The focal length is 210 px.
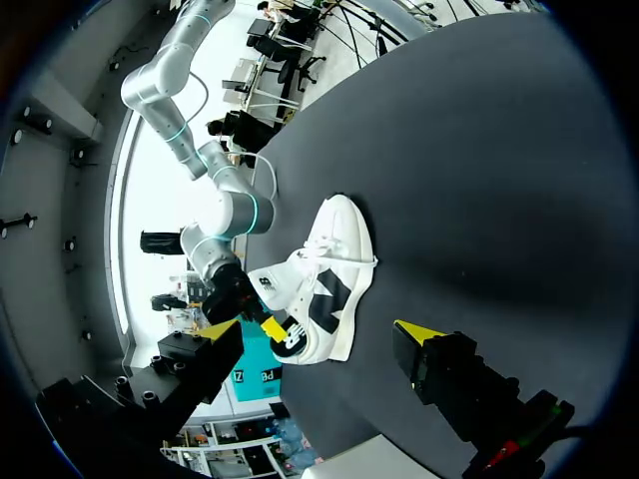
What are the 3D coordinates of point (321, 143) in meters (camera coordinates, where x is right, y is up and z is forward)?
(0.011, 0.240, 0.458)

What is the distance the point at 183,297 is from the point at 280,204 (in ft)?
10.288

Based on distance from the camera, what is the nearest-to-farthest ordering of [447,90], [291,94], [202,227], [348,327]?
[447,90] < [348,327] < [202,227] < [291,94]

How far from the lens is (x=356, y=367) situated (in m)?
0.312

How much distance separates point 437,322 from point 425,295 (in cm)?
3.7

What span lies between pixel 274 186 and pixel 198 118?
3.089 m

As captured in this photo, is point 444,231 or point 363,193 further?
point 363,193

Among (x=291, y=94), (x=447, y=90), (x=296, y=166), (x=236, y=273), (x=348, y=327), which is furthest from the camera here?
(x=291, y=94)

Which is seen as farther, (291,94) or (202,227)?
(291,94)

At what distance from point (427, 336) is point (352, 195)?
30.9cm

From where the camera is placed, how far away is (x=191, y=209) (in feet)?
8.999

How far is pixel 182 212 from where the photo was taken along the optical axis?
2683 millimetres

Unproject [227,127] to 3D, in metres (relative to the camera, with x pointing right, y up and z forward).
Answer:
(-0.986, 1.288, 1.895)

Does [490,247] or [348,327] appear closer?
[490,247]

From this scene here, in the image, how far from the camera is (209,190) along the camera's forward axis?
2.821 m

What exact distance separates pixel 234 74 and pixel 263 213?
12.674 ft

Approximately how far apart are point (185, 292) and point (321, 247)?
3.447 metres

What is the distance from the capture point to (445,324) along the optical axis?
0.637 ft

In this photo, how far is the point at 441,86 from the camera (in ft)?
0.619

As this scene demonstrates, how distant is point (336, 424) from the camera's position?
1.086 feet

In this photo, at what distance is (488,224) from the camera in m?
0.160

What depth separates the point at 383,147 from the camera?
0.292m

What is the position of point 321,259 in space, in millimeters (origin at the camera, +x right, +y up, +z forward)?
(6, -20, 280)
